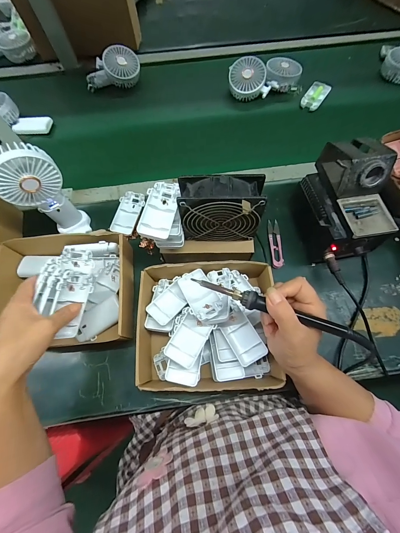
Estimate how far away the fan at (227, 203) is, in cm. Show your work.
Opposite edges: (177, 203), (266, 203)
Actual size parallel to the image plane ≈ 13.7 cm
Size in pixels = 266 − 177 = 89 px
Focal length ≈ 240 px
Distance from the camera = focal length × actual size / size in pixels = 240 × 13.7 / 89 = 36.9 cm
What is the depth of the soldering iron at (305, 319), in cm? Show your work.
Opposite edges: (192, 278), (371, 343)
Actual size parallel to the image plane ≈ 22.0 cm
Size in pixels = √((371 − 192)² + (343 − 278)²) = 190 px
Distance from the camera = focal length × actual size / size in pixels = 240 × 22.0 / 190 = 27.8 cm
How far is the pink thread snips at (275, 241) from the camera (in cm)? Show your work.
Opposite edges: (269, 219), (276, 268)
Actual size parallel to the image plane ≈ 9.7 cm
Size in pixels = √((276 − 269)² + (268 − 219)²) = 49 px
Distance from the camera = focal length × actual size / size in pixels = 240 × 9.7 / 49 = 47.5 cm
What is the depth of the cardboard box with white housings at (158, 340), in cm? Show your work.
Opposite edges: (134, 377), (285, 377)
Actual size parallel to the image plane ≈ 23.9 cm
Size in pixels = 285 − 134 = 151 px
Distance from the camera = focal length × actual size / size in pixels = 240 × 23.9 / 151 = 38.0 cm
